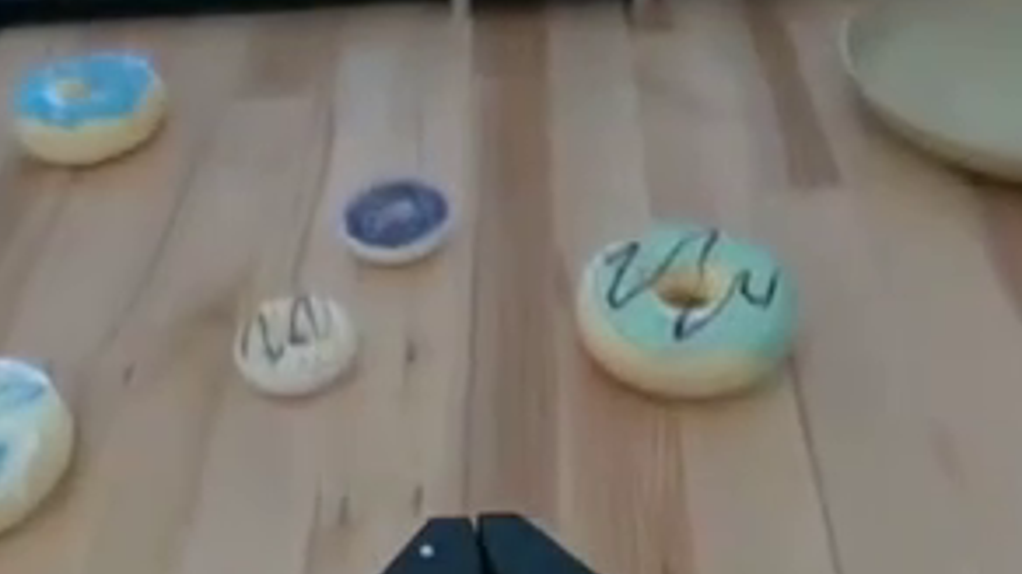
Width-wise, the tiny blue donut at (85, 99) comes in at 8.0 cm.
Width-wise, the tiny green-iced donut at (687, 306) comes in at 8.1 cm.
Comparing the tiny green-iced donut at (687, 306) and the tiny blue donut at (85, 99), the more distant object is the tiny blue donut.
